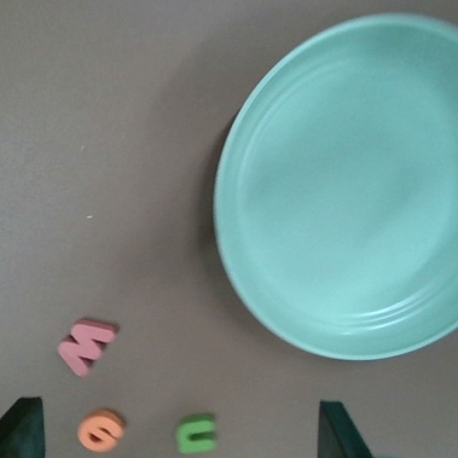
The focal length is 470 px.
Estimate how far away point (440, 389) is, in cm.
33.8
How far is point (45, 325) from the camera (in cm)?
28.4
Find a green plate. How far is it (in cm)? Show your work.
Pixel: (382, 191)
Edges: (297, 346), (456, 29)
Span in pixels = sqrt((456 - 297)^2 + (346 - 29)^2) = 355 px
Real span: about 19.9 cm
Distance from the camera = focal length * real span / span in pixels = 470 * 19.9 / 355 = 26.3 cm
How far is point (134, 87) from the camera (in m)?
0.260
